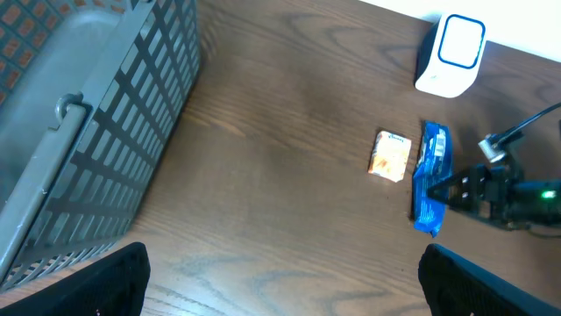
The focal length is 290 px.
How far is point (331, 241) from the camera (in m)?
0.450
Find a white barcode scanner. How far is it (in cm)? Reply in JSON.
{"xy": [450, 52], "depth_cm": 48.3}
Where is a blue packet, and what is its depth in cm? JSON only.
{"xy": [433, 171], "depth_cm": 47.1}
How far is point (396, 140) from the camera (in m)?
0.476
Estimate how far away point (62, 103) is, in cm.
17.3
